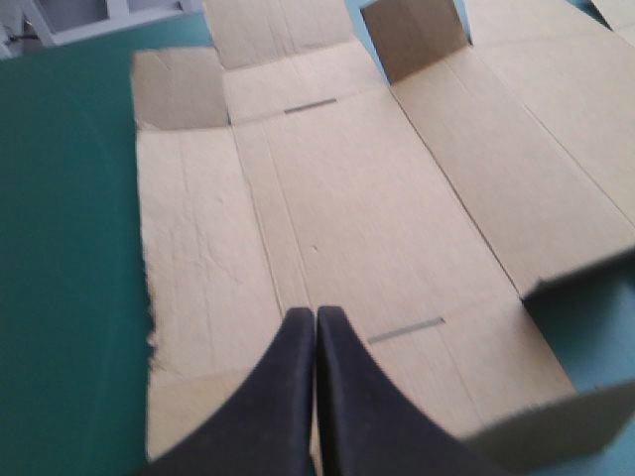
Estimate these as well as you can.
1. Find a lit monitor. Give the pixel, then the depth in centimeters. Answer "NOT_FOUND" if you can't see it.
NOT_FOUND
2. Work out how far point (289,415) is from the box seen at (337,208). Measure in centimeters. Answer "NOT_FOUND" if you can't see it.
37.5 cm
